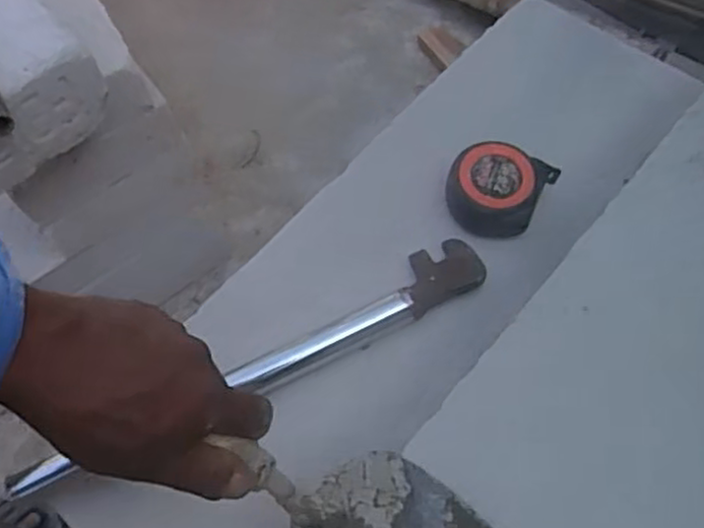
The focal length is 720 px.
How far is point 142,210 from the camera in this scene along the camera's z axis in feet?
2.921

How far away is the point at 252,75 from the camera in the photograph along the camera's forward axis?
1313 millimetres

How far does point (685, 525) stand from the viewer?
38.7 cm

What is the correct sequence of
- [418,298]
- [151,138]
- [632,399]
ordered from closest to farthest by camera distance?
[632,399]
[418,298]
[151,138]

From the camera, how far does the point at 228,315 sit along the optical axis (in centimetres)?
56.6

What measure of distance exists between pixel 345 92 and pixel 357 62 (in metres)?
0.076

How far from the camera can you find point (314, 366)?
0.523 m

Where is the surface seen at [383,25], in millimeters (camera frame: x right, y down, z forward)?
(59, -445, 1348)

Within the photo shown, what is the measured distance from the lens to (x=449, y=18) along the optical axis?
4.298 ft

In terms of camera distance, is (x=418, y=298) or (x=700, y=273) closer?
(x=700, y=273)

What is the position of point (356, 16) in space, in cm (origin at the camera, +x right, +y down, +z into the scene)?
(0.9, -46.3, 135.3)

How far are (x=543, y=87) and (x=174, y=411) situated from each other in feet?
1.476

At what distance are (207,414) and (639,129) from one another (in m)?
0.449

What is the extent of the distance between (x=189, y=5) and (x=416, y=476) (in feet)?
4.018

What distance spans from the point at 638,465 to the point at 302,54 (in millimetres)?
1087

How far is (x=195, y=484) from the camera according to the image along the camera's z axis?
0.343 meters

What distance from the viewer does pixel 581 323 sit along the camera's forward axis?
1.430ft

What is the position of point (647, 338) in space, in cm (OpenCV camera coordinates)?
(17.7, 4.4, 43.3)

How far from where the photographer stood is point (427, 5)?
4.362 ft

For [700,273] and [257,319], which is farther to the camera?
[257,319]

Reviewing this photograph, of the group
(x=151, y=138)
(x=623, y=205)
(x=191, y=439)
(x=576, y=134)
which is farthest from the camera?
(x=151, y=138)

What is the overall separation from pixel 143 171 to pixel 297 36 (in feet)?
1.997

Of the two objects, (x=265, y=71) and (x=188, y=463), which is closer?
(x=188, y=463)
